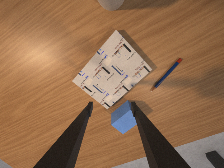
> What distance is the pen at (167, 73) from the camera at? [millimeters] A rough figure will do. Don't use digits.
two hundred fifty-three millimetres
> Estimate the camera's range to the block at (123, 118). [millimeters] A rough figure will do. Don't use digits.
two hundred fifty-six millimetres
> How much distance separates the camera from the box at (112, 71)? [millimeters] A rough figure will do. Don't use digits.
two hundred thirty-nine millimetres
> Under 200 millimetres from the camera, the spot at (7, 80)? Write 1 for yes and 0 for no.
0
